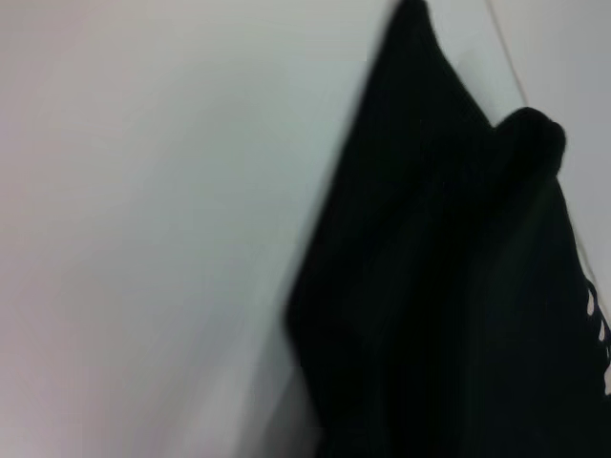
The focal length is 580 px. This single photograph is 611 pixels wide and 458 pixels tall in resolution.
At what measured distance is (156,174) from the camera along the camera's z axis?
14.8 centimetres

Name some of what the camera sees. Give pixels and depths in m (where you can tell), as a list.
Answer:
- table (144, 239): 0.145 m
- shirt (448, 304)

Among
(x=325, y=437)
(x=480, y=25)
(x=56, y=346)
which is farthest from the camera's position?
(x=480, y=25)

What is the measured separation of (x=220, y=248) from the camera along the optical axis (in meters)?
0.16

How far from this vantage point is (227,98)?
6.56 inches

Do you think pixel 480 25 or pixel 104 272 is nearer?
pixel 104 272

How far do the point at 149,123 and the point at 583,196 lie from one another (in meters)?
0.36

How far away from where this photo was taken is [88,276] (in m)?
0.13

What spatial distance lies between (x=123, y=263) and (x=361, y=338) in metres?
0.09

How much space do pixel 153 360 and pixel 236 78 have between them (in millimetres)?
82

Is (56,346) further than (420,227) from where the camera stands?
No

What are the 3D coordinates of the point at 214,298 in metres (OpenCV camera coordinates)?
(-0.023, 0.018, 0.161)

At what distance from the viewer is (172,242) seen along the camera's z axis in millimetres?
151

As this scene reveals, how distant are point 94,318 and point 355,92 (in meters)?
0.12

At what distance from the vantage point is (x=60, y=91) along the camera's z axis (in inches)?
5.10

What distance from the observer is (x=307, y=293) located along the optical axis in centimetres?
18.7

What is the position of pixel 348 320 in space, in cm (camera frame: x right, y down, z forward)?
(1.6, 2.9, 18.9)

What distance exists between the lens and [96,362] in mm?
135
